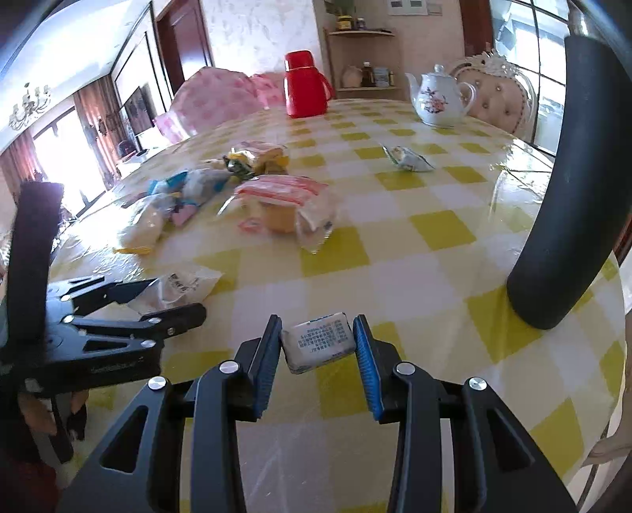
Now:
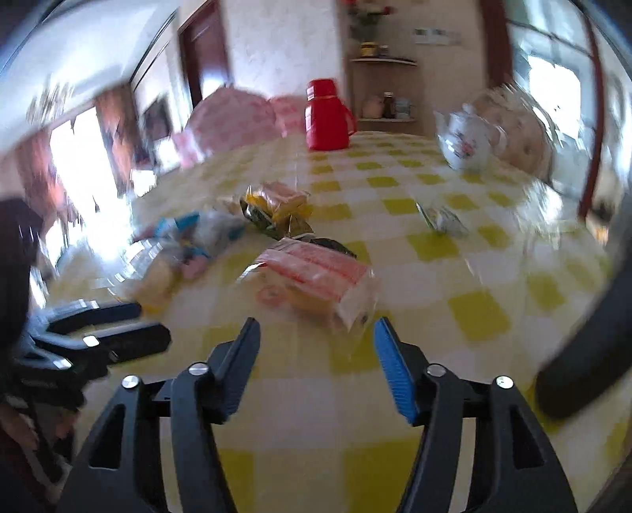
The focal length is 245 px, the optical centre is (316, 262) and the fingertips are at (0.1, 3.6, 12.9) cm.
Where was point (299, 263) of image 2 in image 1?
[269, 185]
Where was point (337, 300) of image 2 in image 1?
[301, 204]
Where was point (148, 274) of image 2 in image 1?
[142, 222]
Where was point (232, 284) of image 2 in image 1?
[216, 221]
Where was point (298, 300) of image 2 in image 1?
[272, 218]
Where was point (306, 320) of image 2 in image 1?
[280, 237]
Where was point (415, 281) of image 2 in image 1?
[380, 205]
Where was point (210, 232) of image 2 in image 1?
[197, 184]
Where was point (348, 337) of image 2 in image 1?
[313, 238]
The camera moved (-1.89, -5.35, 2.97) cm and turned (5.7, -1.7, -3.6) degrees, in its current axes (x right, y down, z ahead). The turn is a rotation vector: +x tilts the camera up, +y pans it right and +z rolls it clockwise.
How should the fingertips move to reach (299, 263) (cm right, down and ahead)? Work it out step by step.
Match in image 1: (269, 185)
Lens distortion: too large to triangulate
Depth by eye: about 20.0 cm
Right of the camera = (x - centre x) * depth / focal length = (299 - 316) * 20.0 / 245 = -1.4 cm
Down from the camera = (y - centre y) * depth / focal length = (263 - 262) * 20.0 / 245 = 0.1 cm
Offset = (right, down, depth) - fingertips = (-1.4, 0.1, 20.0) - (0.1, 3.6, 12.9) = (-1.5, -3.5, 7.1) cm
Would closing now pinch that exact spot? no
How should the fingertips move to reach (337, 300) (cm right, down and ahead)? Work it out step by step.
Match in image 1: (301, 204)
Lens distortion: small
With the camera's turn undone = (301, 204) rotated by (-5.7, 1.7, 3.6) degrees = (311, 229)
Shift in y = 229 - 300 = -71 px
Pixels from centre = 229 - 262 = -33 px
Depth = (focal length * move down - pixels from centre * move ahead) / shift = (245 * (-5.35) - (-33) * 2.97) / (-71) = (-1310.75 - (-98.01)) / (-71) = -1212.74 / (-71) = 17.1 cm
Right of the camera = (x - centre x) * depth / focal length = (337 - 316) * 17.1 / 245 = 1.5 cm
Down from the camera = (y - centre y) * depth / focal length = (300 - 262) * 17.1 / 245 = 2.7 cm
Offset = (right, down, depth) - fingertips = (1.5, 2.7, 17.1) - (0.1, 3.6, 12.9) = (1.4, -0.9, 4.2) cm
Would closing now pinch that exact spot? no
